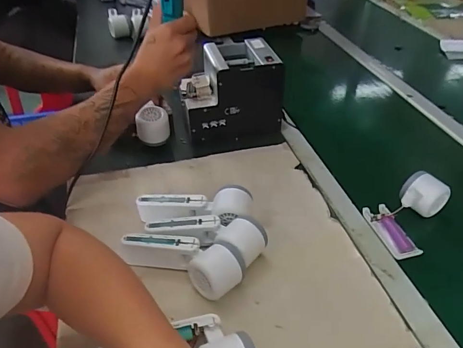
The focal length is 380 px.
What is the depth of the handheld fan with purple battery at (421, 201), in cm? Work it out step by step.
Opposite edges: (380, 239), (450, 187)
Physical size ≈ 13.2 cm
Apparent size = √((450 - 380)² + (239 - 187)²) = 87 px
Depth = focal length · physical size / apparent size = 380 · 13.2 / 87 = 57.7 cm
